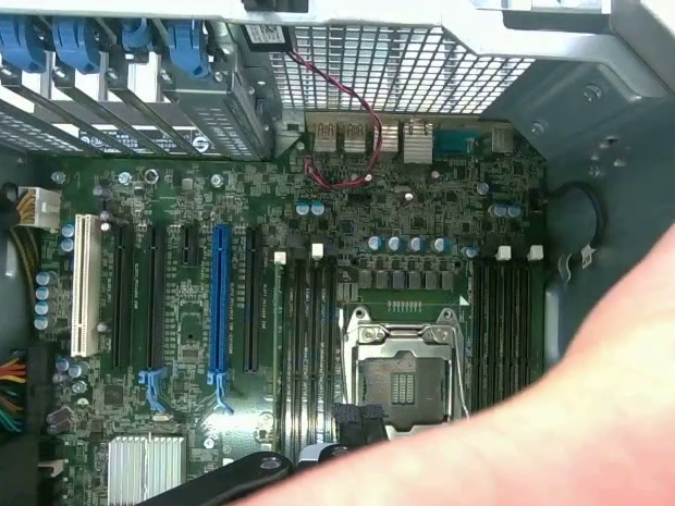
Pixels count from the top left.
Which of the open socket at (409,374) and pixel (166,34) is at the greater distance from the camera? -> open socket at (409,374)
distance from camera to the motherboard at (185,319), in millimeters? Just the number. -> 270
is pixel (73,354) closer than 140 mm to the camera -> no
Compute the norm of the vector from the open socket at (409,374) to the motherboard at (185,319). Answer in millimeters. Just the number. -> 146
